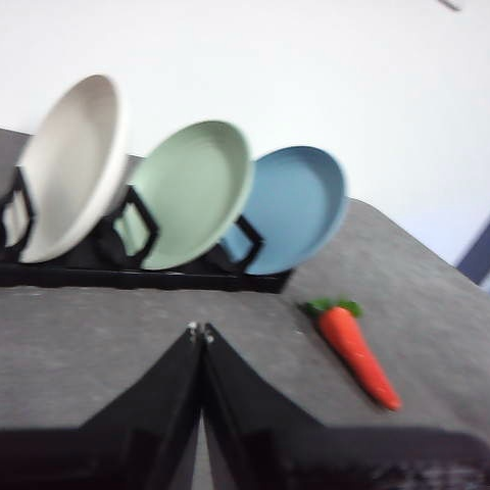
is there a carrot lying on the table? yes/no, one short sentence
Yes, there's an orange-red carrot with a green top on the table.

What lateral offset separates the rack at [123, 274] from the gripper's fingertips?
left 85 millimeters

how far ahead along the gripper direction is the green plate at [188, 193]
434 millimeters

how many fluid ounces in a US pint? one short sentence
There are 16 US fluid ounces in a US pint.

How far ahead, along the approach direction, is the rack at [123, 274] from the gripper fingers?
348 millimeters

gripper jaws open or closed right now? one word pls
Closed

How far do I shift left or right to line up with the green plate at [188, 193]?
left 15 millimeters

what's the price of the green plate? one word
Unknown

